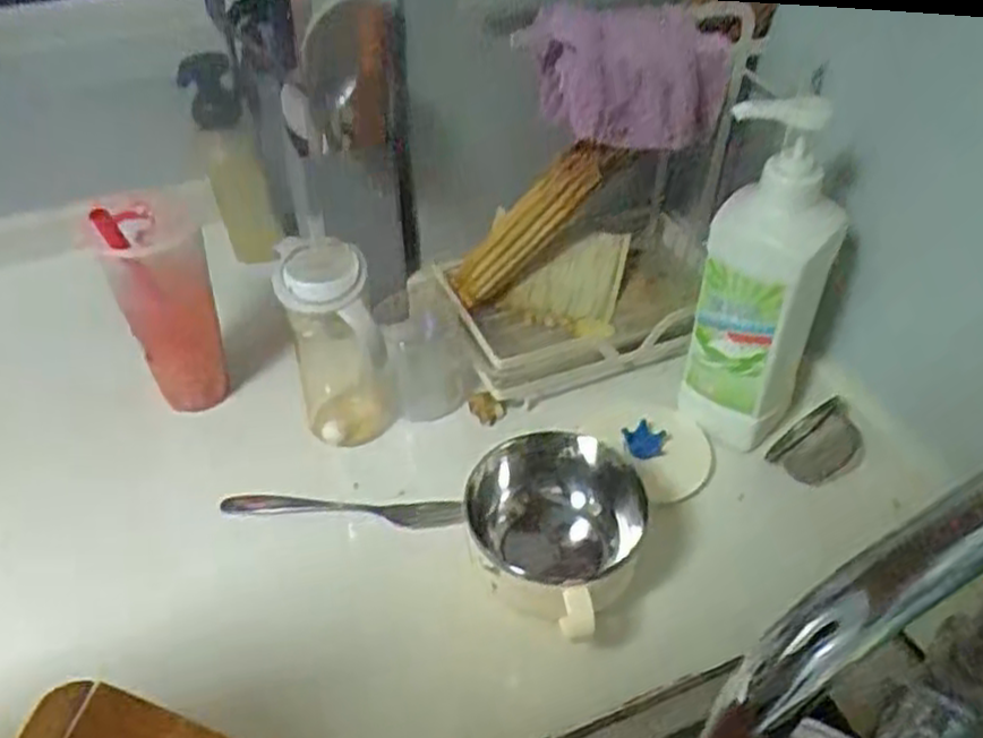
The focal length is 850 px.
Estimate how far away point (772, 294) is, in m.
0.601
